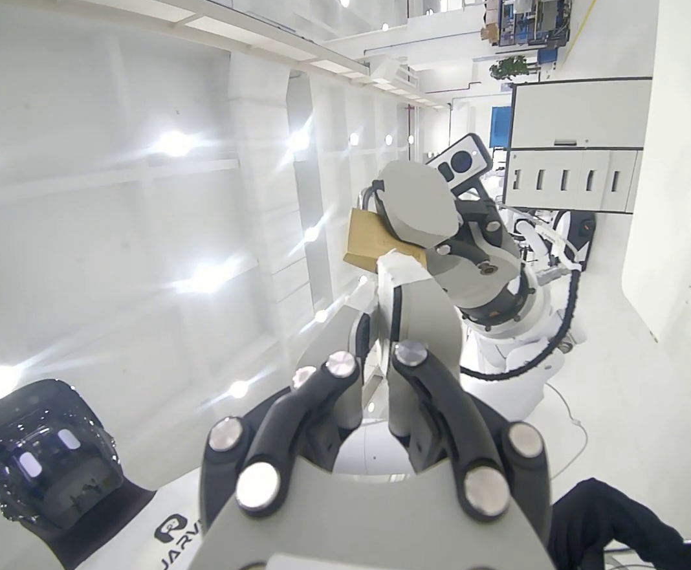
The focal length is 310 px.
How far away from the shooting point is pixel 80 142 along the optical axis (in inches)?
95.16

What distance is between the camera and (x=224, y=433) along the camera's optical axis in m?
0.085

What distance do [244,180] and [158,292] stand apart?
63.71 inches

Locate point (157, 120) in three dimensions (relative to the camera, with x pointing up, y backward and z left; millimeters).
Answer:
(1586, -2893, 1803)

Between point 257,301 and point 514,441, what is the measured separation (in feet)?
14.705

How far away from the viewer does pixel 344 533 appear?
0.059 meters

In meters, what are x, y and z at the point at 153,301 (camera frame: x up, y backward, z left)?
(-0.150, -3.087, 1.897)

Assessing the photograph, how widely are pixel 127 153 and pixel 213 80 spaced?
52.43 inches

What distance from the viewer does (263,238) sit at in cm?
396.3

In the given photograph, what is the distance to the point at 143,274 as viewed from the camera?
118.19 inches

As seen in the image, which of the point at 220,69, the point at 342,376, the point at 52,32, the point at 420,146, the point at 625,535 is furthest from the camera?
the point at 420,146

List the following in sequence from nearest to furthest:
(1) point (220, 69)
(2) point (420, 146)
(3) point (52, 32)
(3) point (52, 32)
(1) point (220, 69)
(2) point (420, 146)

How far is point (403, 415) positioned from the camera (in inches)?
3.99

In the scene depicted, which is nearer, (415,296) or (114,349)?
(415,296)

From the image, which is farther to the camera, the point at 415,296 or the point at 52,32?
the point at 52,32

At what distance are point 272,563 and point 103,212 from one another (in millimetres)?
3396

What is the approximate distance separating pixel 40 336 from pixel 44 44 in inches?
88.07

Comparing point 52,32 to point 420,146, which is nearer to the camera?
point 52,32

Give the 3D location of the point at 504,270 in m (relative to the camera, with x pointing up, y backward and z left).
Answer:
(0.013, -0.237, -0.127)

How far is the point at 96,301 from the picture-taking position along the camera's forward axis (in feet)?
8.842

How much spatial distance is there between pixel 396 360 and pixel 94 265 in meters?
3.371

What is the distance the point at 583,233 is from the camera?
2.828 meters

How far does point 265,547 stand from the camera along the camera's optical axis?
5.7 centimetres
